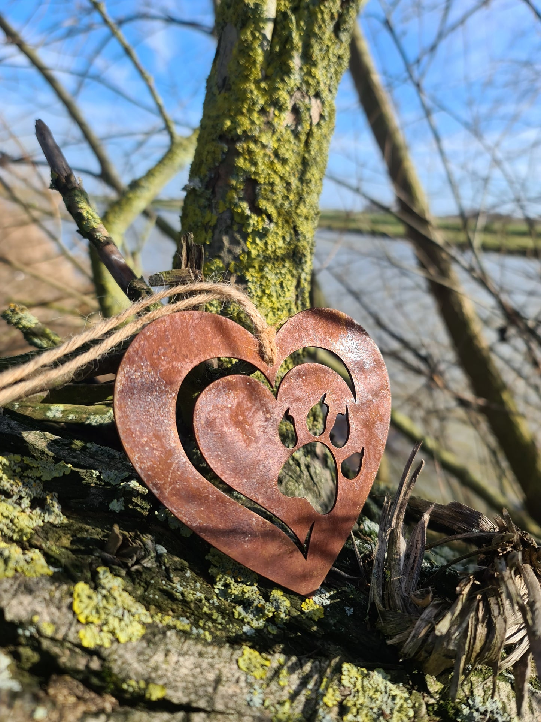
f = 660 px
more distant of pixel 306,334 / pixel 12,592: pixel 306,334
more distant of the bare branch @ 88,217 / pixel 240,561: the bare branch @ 88,217
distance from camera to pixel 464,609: 21.8 centimetres
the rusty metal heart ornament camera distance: 24.0 centimetres
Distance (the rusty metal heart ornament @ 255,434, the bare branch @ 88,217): 11.1 centimetres
